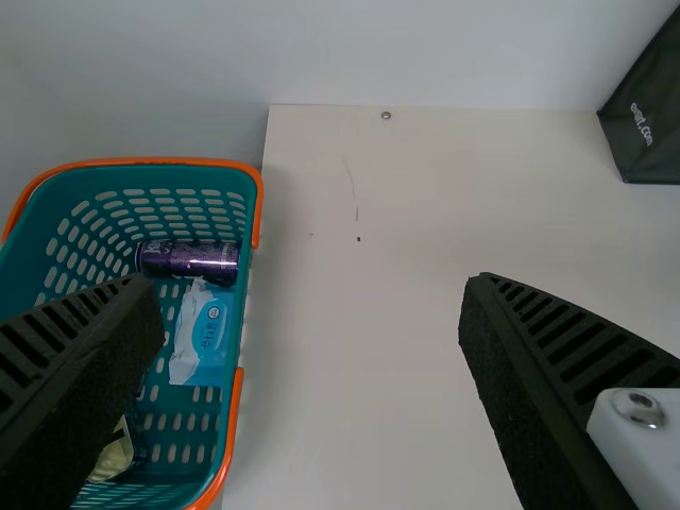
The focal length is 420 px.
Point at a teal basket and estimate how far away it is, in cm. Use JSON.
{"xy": [86, 217], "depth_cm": 53.5}
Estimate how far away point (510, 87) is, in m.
0.578
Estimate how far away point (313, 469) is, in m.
0.392
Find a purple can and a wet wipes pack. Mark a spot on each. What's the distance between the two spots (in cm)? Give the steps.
Purple can: at (210, 260), depth ~ 58.2 cm
Wet wipes pack: at (197, 361), depth ~ 53.6 cm
Gap in the image plane ~ 13.0 cm
Depth gap = 58.2 - 53.6 = 4.6 cm
Total distance = sqrt(gap in the image plane**2 + depth gap**2) = sqrt(13.0**2 + 4.6**2) = 13.8 cm
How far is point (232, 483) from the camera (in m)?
0.386
